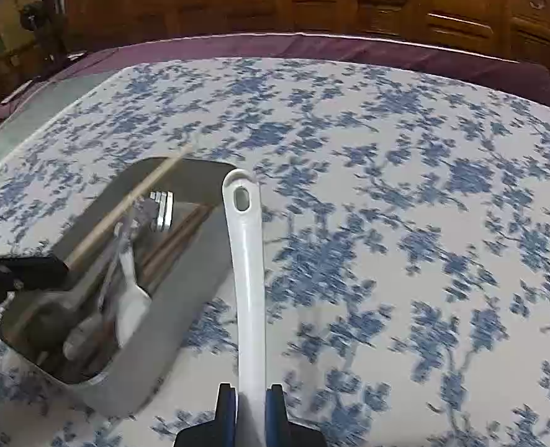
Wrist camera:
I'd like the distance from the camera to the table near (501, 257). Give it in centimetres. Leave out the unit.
27.7

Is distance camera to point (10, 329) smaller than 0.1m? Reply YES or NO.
NO.

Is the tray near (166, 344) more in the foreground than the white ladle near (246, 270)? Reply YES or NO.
NO.

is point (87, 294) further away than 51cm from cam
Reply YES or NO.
NO.

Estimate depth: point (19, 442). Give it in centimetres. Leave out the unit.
20.0

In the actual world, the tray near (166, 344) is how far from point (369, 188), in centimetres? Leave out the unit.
22.9

